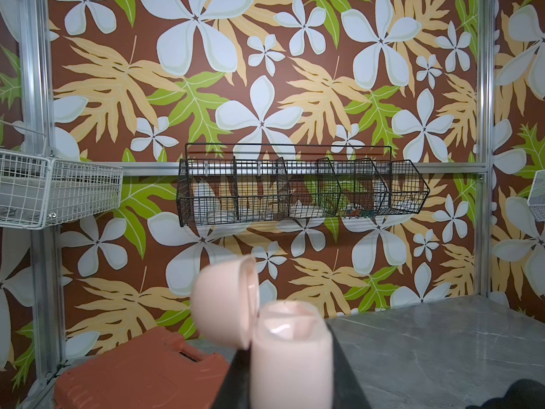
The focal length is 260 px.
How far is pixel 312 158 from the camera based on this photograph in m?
0.697

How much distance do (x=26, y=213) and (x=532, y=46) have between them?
1.161 meters

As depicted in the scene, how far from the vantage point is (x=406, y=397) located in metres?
0.441

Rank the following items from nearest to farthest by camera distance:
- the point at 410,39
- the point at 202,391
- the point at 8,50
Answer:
the point at 202,391 → the point at 8,50 → the point at 410,39

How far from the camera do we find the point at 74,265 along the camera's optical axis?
2.020 feet

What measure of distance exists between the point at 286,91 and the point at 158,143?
0.341 meters

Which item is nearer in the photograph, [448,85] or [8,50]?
[8,50]

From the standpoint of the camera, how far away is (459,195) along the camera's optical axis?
0.801m

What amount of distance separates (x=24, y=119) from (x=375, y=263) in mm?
900

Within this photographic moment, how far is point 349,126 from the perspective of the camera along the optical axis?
712mm

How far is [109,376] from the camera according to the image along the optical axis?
17.61 inches

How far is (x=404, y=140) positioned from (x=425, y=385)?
58.0cm

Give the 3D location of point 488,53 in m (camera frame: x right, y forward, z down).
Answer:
(0.693, 0.766, -0.453)

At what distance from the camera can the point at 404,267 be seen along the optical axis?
782 mm

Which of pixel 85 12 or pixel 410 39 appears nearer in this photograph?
pixel 85 12

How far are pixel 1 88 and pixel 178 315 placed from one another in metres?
0.554

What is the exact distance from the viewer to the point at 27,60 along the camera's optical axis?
531 millimetres

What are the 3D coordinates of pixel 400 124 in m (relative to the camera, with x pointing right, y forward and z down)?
(0.388, 0.742, -0.226)

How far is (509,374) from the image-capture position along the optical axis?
473 millimetres

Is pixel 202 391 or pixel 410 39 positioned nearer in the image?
pixel 202 391

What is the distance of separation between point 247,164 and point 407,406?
543 millimetres

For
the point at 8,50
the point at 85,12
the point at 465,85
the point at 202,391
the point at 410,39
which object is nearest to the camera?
the point at 202,391

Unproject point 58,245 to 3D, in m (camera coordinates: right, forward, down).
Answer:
(-0.470, 0.599, 0.082)
